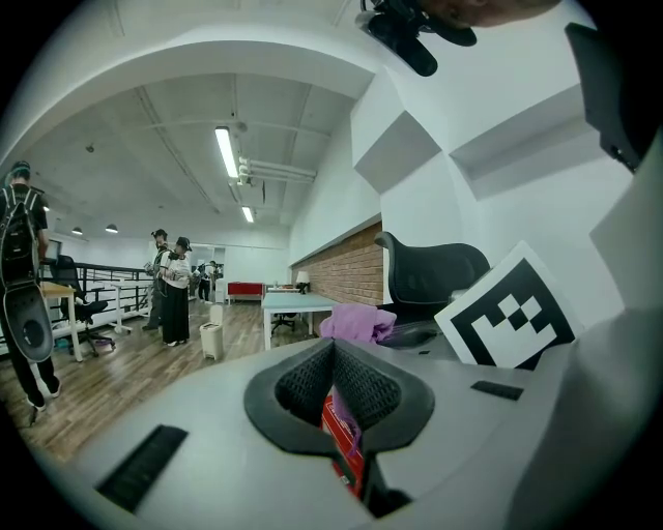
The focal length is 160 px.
Distance of the surface at (311, 234) from the lens?
[1] 0.6 m [2] 1.2 m [3] 2.6 m [4] 0.3 m
[3] 2.6 m
Could you tell me how far apart the surface at (356, 264) and the surface at (305, 322) really are?
[1] 3.7 m [2] 2.3 m [3] 5.8 m
[2] 2.3 m
Can you tell if the surface at (320, 225) is closer to the camera than the surface at (285, 185)?
[1] Yes [2] No
[1] Yes
Work out how far the surface at (356, 264) is from the camera's viewpoint.
[1] 2.5 m [2] 1.5 m
[2] 1.5 m
